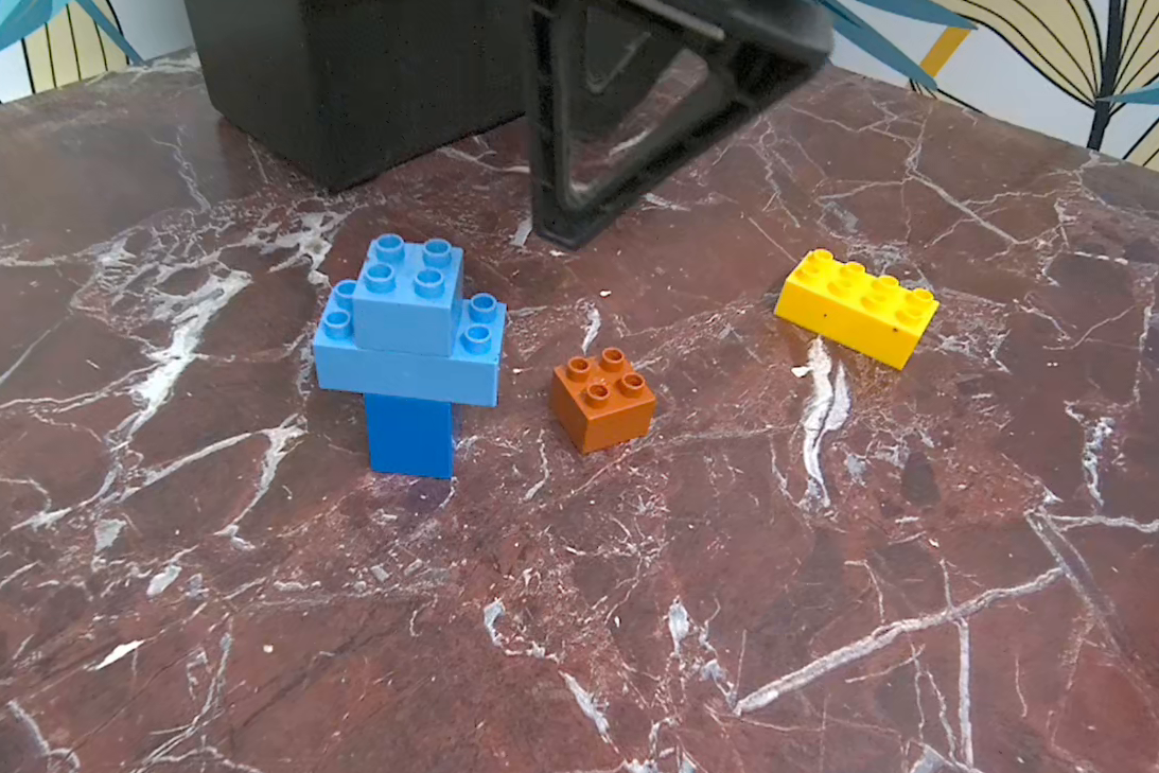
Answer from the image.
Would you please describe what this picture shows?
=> A stack of blue toy bricks, a single orange-brown brick and a yellow brick sit on a reddish-brown marbled surface, with black objects and a patterned backdrop behind them.
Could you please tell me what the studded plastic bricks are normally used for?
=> They are toy building blocks that are normally snapped together to build things in play.
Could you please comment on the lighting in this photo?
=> Fairly even and adequately bright.
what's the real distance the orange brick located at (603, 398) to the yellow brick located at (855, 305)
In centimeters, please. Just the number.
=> 14.3
